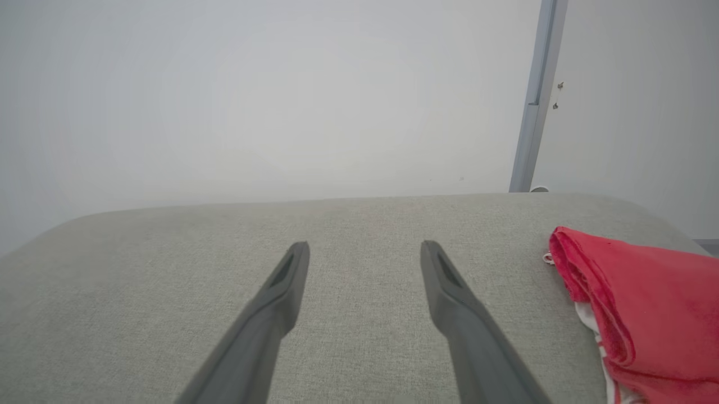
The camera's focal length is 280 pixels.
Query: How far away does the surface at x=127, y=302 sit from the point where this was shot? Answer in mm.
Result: Relative to the camera, the surface at x=127, y=302 sits at a depth of 302 mm.
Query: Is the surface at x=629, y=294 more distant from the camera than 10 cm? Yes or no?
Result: yes
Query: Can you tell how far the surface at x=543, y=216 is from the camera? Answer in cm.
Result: In this image, the depth of the surface at x=543, y=216 is roughly 36.3 cm.
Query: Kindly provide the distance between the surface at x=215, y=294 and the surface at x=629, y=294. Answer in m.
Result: The vector from the surface at x=215, y=294 to the surface at x=629, y=294 has a length of 0.372 m.
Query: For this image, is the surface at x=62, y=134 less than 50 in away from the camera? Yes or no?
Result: yes
